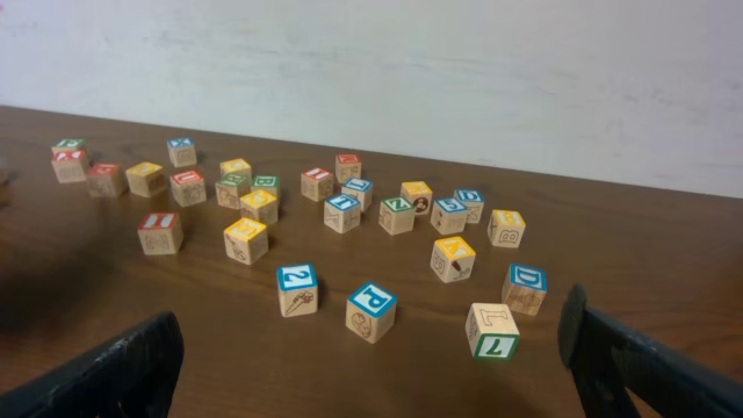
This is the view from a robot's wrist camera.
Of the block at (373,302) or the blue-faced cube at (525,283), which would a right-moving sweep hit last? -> The blue-faced cube.
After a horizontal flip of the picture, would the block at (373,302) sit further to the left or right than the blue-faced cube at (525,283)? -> Right.
